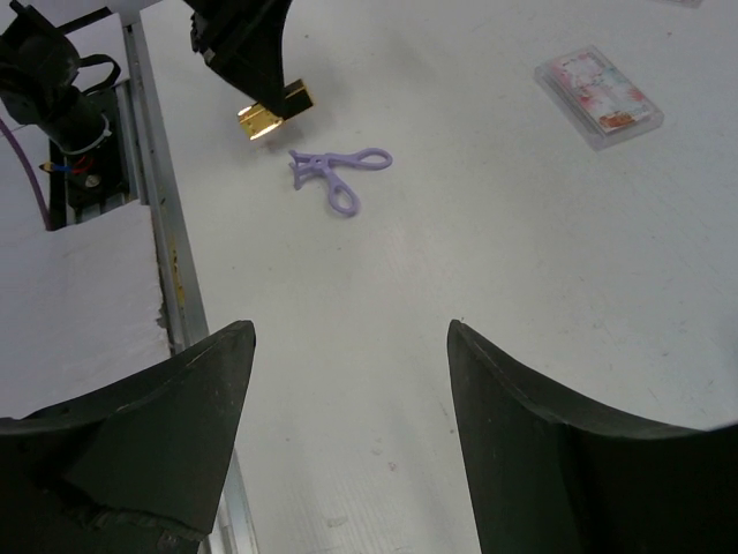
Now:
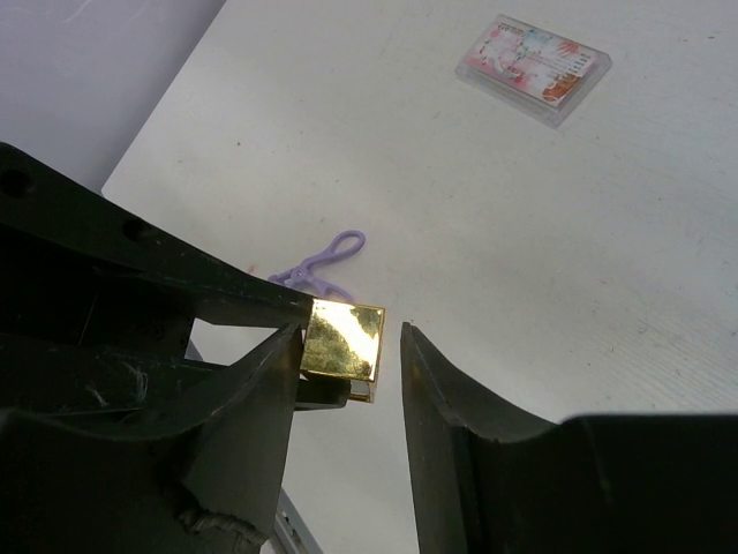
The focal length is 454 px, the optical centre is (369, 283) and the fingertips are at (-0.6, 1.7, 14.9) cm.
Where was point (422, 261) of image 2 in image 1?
[436, 201]
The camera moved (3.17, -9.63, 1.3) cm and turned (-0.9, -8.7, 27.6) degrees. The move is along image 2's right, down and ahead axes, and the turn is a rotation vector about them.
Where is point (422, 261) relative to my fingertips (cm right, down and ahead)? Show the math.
Match in image 1: (436, 201)
Lens distortion: small
Without the rotation = (436, 201) rotated by (0.9, 8.7, -27.6) degrees = (457, 153)
Parallax in y = 153 − 261 = -108 px
Pixels from centre = 153 − 283 = -130 px
Depth = (focal length × move down − pixels from centre × move ahead) / parallax = (454 × (-9.63) − (-130) × 1.3) / (-108) = (-4372.02 − (-169)) / (-108) = -4203.02 / (-108) = 38.9 cm
Right of the camera = (x − centre x) × depth / focal length = (422 − 369) × 38.9 / 454 = 4.5 cm
Down from the camera = (y − centre y) × depth / focal length = (261 − 283) × 38.9 / 454 = -1.9 cm
Offset = (right, down, depth) − fingertips = (4.5, -1.9, 38.9) − (-0.6, 1.7, 14.9) = (5.1, -3.6, 24.0) cm
Between the fingers? no
